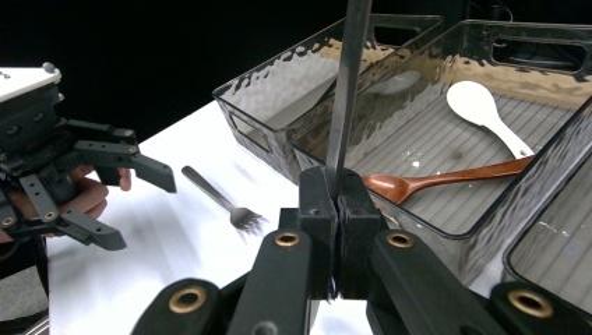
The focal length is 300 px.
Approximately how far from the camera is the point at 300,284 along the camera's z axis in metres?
0.055

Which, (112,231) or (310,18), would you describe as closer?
(112,231)

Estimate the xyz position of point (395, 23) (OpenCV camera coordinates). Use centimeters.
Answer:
(13.7, -19.9, 41.5)

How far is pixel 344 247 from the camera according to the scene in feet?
0.252

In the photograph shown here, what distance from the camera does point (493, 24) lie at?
12.54 inches

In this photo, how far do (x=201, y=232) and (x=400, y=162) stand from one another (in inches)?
8.53

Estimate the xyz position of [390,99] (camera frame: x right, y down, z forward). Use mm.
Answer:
(99, -71, 317)

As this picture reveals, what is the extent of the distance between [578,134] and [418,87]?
0.156 metres

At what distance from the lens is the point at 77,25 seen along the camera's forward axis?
0.734 meters

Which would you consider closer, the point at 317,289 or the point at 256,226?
the point at 317,289

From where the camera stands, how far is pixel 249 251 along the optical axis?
28.0 centimetres

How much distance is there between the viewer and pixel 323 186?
9.3 cm

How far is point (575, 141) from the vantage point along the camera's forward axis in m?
0.217

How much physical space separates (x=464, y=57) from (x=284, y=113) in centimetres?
23.9

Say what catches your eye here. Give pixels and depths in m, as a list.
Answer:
- fork (224, 200): 0.340 m
- knife (352, 84): 0.077 m

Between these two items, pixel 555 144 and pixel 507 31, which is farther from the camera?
pixel 507 31

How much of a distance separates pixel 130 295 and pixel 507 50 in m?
1.699

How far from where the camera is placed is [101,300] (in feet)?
0.947
